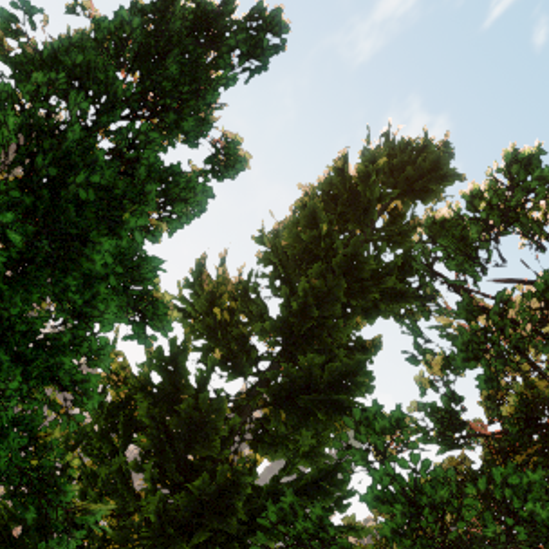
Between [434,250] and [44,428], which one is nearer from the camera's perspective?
[44,428]

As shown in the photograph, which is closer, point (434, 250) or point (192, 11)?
point (192, 11)

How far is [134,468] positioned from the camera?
14.4 meters

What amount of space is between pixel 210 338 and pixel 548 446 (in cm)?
1404

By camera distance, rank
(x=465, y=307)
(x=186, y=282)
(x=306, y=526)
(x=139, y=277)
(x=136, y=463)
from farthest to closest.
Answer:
(x=186, y=282) > (x=465, y=307) > (x=136, y=463) > (x=306, y=526) > (x=139, y=277)

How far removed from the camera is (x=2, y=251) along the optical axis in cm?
616

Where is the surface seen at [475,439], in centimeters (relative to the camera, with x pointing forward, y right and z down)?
(2139, 720, 604)

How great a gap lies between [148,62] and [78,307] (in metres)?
4.90

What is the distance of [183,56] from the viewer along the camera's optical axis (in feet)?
32.5

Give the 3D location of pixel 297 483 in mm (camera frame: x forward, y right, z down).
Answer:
(15616, 548, 5708)

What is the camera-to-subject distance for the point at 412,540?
1220cm

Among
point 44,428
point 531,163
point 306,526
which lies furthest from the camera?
point 531,163

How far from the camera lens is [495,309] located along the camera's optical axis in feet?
50.0

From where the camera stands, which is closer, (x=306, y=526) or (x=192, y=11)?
(x=192, y=11)

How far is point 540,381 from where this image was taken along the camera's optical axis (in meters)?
20.5

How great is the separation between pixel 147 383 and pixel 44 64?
821 centimetres

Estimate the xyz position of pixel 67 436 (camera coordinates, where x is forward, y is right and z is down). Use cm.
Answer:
(1417, -531, 413)

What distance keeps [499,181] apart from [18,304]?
10348 mm

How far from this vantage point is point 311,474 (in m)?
14.2

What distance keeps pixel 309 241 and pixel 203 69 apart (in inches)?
317

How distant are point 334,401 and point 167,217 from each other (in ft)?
25.1

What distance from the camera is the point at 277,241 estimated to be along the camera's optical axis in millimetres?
18147

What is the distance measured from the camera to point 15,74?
917cm
